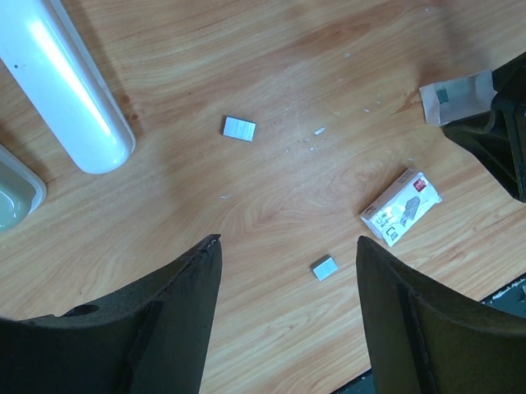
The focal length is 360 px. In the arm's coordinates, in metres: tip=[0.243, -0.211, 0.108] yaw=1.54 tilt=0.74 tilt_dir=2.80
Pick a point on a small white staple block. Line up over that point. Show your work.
Small white staple block: at (240, 129)
Where the gripper would land: (249, 197)
Gap right in the picture ≈ -0.006 m
Gap up in the picture ≈ 0.046 m
Picture right, in the arm's axes = (cos(yaw), sin(yaw)) = (cos(1.54), sin(1.54)) = (0.031, 1.000)
Picture up, in the arm's axes = (-sin(yaw), cos(yaw)) = (-1.000, 0.031)
Move = gap right × picture right + gap up × picture up = -0.006 × (0.031, 1.000) + 0.046 × (-1.000, 0.031) = (-0.046, -0.005) m
Target = tip + move = (0.243, -0.211) + (-0.046, -0.005) = (0.197, -0.216) m
Distance to move = √((-0.046)² + (-0.005)²) = 0.046 m
Already lined up (within 0.02 m)? 0.046 ≥ 0.02, so no
